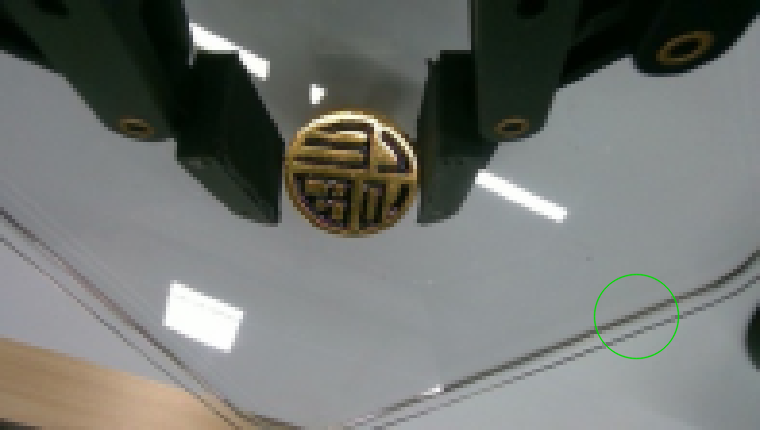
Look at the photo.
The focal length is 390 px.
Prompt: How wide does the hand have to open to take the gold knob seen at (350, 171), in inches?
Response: My estimate is 1.2 inches.

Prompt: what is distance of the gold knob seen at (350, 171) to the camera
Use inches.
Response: Somewhere near 3.6 inches.

